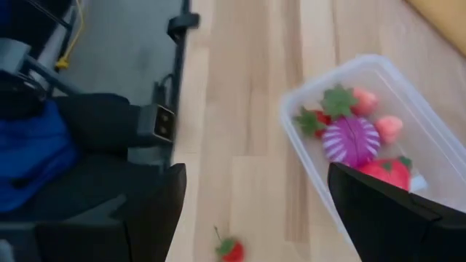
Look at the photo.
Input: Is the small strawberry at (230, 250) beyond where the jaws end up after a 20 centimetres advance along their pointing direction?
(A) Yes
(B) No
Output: B
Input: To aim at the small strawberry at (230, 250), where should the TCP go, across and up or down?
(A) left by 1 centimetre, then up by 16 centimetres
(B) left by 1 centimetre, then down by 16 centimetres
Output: B
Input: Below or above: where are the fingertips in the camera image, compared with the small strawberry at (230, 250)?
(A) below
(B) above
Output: B
